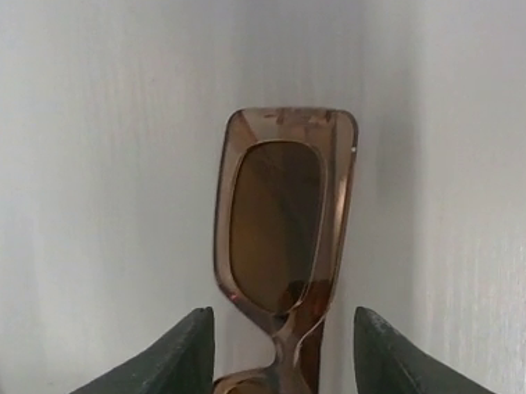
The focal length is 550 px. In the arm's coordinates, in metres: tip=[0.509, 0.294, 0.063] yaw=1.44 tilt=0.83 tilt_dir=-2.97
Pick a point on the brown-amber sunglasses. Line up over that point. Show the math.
Brown-amber sunglasses: at (278, 222)
Where the gripper would land: (292, 299)
Offset right in the picture ≈ -0.005 m
Offset up in the picture ≈ 0.023 m
Picture right, in the arm's axes = (cos(yaw), sin(yaw)) = (cos(1.44), sin(1.44)) = (0.130, 0.991)
Picture up, in the arm's axes = (-sin(yaw), cos(yaw)) = (-0.991, 0.130)
Move = offset right × picture right + offset up × picture up = -0.005 × (0.130, 0.991) + 0.023 × (-0.991, 0.130) = (-0.023, -0.002) m
New position = tip + move = (0.509, 0.294) + (-0.023, -0.002) = (0.486, 0.292) m
Distance to move = √((-0.023)² + (-0.002)²) = 0.023 m
Lined up before moving (within 0.02 m)? 0.023 ≥ 0.02, so no
